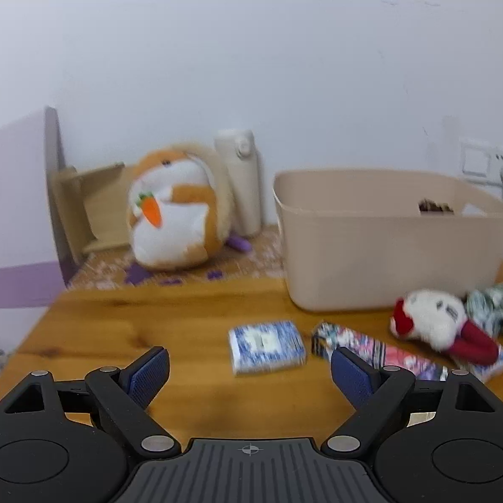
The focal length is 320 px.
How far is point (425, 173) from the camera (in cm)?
42.3
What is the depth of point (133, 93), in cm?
46.1
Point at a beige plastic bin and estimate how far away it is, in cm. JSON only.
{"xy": [358, 243], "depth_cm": 27.7}
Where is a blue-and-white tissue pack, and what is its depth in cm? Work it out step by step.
Pixel: (271, 346)
Edges: (231, 351), (302, 342)
Apparent size = √((302 − 231)² + (351 − 342)²) = 72 px
Physical size ≈ 6.4 cm
Depth = focal length × physical size / apparent size = 320 × 6.4 / 72 = 28.4 cm
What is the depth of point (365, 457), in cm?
5.8
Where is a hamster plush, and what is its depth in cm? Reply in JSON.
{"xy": [180, 199], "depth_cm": 38.6}
